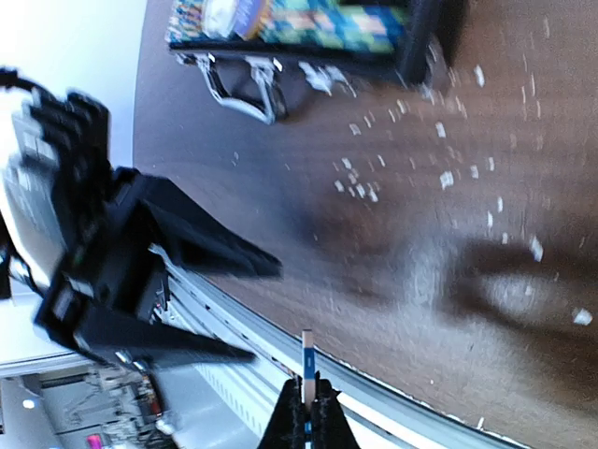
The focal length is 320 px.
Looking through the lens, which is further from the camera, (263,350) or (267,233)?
(263,350)

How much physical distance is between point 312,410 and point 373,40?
0.390ft

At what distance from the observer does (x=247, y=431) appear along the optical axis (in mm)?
286

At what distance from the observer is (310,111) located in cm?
17.8

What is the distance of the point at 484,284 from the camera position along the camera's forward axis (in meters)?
0.112

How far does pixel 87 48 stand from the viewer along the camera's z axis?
51.8 cm

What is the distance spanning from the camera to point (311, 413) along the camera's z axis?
0.236 feet

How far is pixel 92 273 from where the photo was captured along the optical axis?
0.120m

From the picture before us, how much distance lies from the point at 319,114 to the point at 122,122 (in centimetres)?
62.4

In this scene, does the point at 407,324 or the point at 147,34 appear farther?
the point at 147,34

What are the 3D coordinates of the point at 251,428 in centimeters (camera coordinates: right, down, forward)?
(-5.3, 21.2, 27.6)

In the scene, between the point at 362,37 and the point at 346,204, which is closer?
the point at 362,37

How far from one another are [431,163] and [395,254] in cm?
4.6

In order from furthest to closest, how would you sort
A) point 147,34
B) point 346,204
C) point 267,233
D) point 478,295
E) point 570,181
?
point 147,34 → point 267,233 → point 346,204 → point 478,295 → point 570,181

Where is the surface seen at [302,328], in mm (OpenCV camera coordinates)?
(-1, 71, 204)

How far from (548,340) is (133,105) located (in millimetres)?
778

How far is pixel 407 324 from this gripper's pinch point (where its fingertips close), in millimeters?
69

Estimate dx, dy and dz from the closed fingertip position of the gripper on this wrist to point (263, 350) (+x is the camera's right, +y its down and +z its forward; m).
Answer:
(-0.035, 0.050, 0.153)

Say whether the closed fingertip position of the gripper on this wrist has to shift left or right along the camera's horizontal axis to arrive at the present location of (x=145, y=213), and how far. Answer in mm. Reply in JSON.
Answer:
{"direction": "left", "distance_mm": 84}

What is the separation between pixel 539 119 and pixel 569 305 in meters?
0.069

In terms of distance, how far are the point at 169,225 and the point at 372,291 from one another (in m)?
0.108

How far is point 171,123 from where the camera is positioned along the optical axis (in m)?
0.371

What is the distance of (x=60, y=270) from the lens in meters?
0.118

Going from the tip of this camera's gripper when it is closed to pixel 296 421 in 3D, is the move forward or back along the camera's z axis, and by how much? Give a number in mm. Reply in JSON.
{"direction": "back", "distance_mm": 25}

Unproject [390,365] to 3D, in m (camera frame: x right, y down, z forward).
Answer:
(0.045, 0.075, 0.151)

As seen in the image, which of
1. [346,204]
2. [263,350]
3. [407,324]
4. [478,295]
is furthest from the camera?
[263,350]

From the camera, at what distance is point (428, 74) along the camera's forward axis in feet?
0.345
